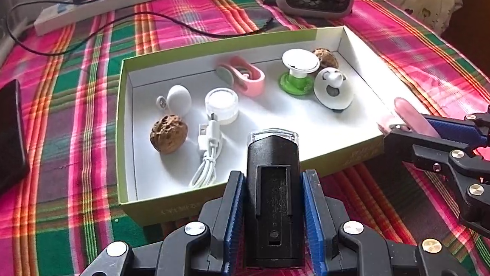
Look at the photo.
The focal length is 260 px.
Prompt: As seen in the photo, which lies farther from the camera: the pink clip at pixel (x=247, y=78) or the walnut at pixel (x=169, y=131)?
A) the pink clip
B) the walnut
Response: A

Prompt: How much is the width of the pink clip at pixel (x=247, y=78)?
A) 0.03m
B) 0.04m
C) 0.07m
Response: A

